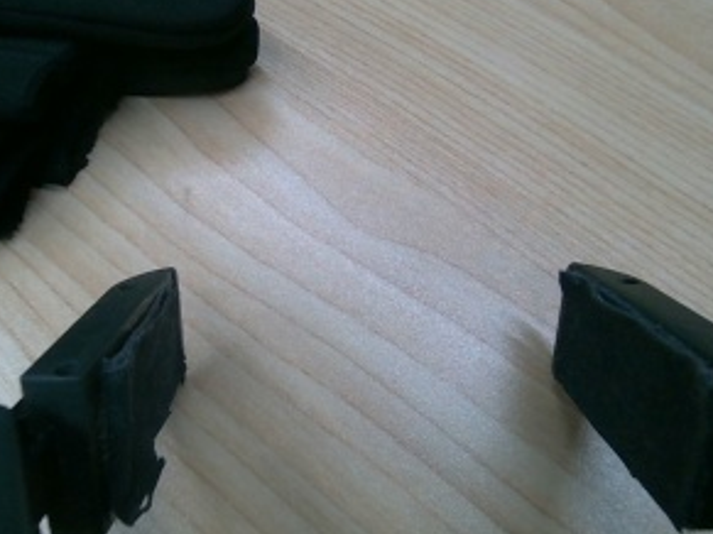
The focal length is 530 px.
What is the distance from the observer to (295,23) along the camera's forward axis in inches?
5.91

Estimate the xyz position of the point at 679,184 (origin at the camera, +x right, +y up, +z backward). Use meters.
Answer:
(0.077, 0.020, -0.131)

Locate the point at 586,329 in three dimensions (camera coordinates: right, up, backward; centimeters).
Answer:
(3.6, -1.0, -8.6)

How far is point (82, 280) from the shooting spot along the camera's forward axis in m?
0.11

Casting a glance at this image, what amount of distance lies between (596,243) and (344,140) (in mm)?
63

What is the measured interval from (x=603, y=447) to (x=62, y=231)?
4.78 inches

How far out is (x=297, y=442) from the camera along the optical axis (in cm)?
9.9

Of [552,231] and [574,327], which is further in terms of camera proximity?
[552,231]

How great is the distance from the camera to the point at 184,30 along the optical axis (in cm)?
12.2

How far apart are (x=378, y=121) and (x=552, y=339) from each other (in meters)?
0.07

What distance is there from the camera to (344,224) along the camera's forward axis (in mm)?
121

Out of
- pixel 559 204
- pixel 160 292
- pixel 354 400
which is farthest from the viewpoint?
pixel 559 204

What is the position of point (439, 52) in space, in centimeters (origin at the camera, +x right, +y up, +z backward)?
(2.3, 5.9, -14.7)

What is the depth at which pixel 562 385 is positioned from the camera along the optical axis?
0.10 m

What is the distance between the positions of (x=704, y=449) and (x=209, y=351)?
0.268 ft

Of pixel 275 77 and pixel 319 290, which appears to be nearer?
pixel 319 290

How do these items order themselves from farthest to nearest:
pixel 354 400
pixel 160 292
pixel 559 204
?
1. pixel 559 204
2. pixel 354 400
3. pixel 160 292

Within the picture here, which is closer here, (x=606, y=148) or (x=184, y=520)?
(x=184, y=520)

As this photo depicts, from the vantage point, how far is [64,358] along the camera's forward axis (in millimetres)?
60

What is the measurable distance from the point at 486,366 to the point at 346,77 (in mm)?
83

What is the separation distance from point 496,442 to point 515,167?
0.214ft

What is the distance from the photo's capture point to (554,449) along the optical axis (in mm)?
102

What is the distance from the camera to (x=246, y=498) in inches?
3.72
